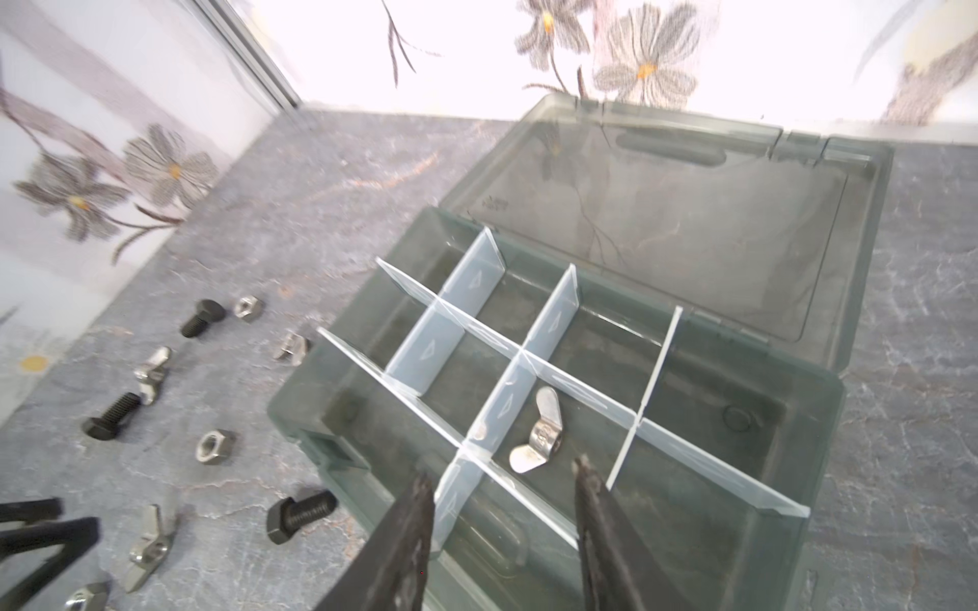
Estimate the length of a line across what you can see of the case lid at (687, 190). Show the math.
Real size ~ 31.7 cm
Endpoints: (518, 124), (868, 261)
Size in pixels = sqrt((868 - 518)**2 + (261 - 124)**2) = 376 px
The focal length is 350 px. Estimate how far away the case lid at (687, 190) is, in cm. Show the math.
Depth = focal length * real size / size in pixels = 350 * 31.7 / 376 = 29.5 cm
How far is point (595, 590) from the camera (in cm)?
7.1
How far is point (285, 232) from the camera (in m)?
0.423
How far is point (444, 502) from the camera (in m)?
0.196
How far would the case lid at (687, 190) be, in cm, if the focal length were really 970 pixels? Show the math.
Depth = focal length * real size / size in pixels = 970 * 31.7 / 376 = 81.8 cm
